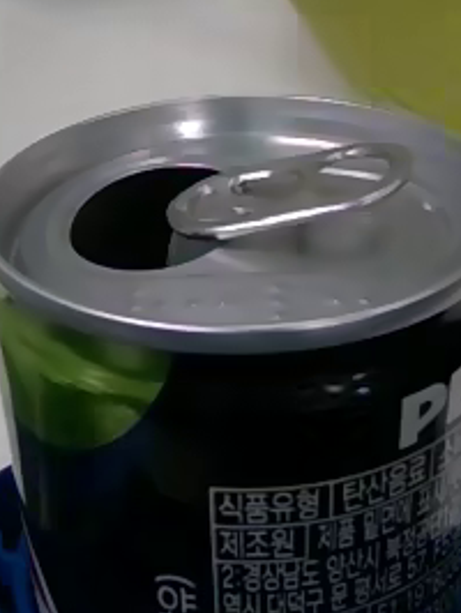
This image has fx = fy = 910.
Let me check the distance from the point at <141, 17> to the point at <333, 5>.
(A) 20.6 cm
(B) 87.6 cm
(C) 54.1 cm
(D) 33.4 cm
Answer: (A) 20.6 cm
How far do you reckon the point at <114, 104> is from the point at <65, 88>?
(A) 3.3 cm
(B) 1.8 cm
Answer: (A) 3.3 cm
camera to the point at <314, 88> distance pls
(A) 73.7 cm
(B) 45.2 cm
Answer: (B) 45.2 cm
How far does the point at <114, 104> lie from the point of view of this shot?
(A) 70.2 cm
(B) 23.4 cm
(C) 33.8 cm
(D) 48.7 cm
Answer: (D) 48.7 cm
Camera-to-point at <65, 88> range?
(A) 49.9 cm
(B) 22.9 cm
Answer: (A) 49.9 cm
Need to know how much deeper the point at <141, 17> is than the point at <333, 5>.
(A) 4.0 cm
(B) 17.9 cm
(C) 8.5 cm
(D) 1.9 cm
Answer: (B) 17.9 cm
